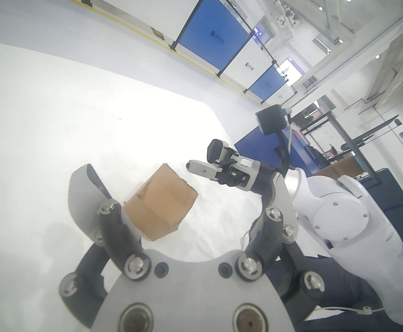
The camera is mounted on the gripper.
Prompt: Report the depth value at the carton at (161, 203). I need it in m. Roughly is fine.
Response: 0.21 m.

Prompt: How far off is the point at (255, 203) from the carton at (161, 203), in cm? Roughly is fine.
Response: 42 cm.

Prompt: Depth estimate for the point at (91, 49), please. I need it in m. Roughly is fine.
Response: 1.43 m.

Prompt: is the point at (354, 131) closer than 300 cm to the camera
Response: Nope.

